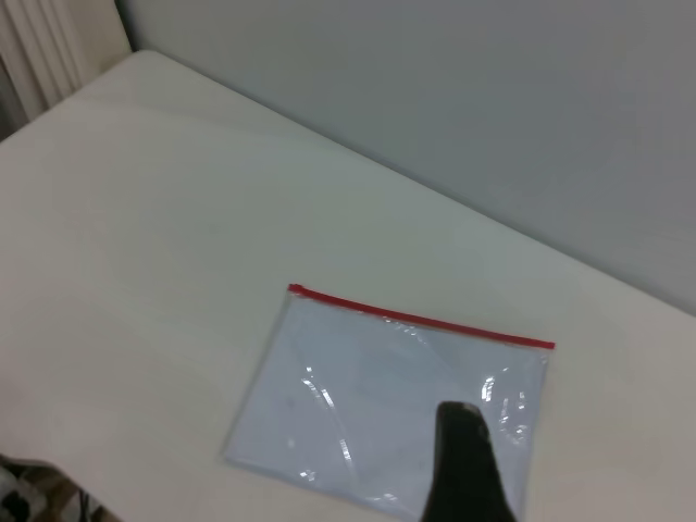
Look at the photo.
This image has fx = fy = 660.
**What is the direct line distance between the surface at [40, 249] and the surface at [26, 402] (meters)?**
0.221

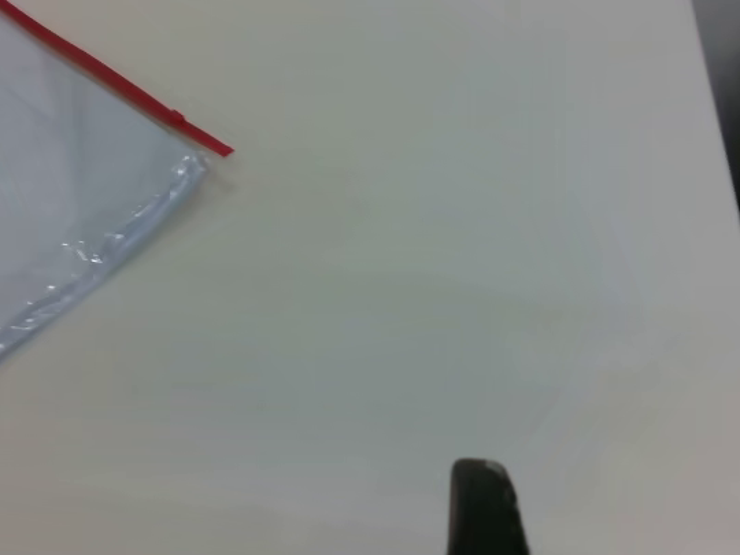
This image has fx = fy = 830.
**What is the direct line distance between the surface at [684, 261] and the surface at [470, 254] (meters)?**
0.146

